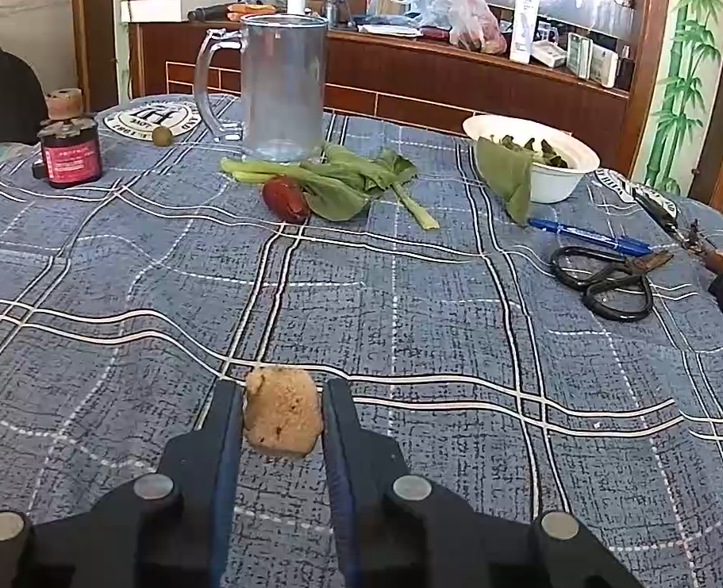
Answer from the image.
(1) Where along the depth axis is the red fruit at x=286, y=199, counting from the camera? Tell me briefly.
Solution: The red fruit at x=286, y=199 sits about 36.6 cm away.
(2) Quick one: the dark jar at x=70, y=151 nearer the lens than the spot at x=606, y=454? Return a boolean.
Solution: false
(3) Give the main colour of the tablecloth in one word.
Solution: Blue
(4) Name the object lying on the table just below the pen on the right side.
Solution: It is a pair of scissors with black handles.
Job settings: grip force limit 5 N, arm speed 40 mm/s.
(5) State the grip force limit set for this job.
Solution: The grip force limit is 5 N.
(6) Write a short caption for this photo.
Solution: Gripper holding a lump above a cluttered table
